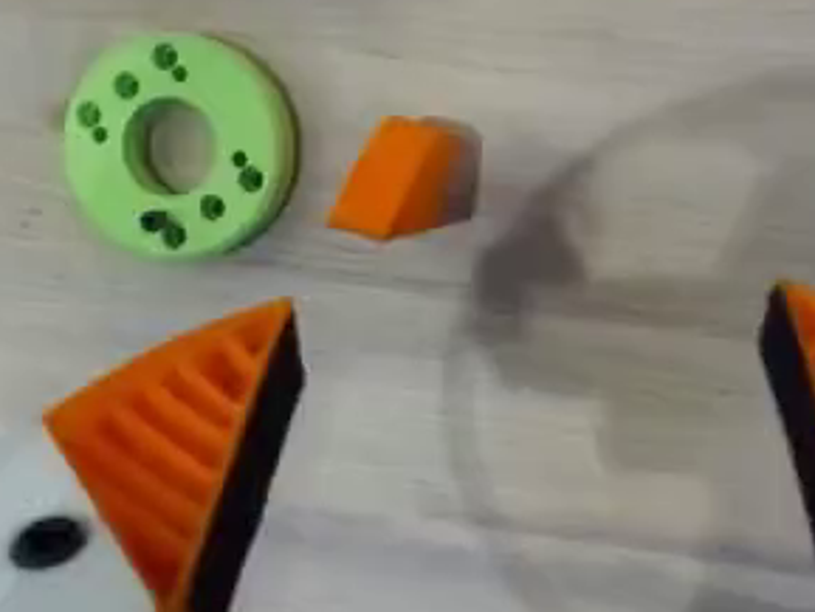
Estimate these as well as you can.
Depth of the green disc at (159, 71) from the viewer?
Its depth is about 0.398 m.
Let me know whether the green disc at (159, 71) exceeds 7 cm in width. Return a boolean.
true
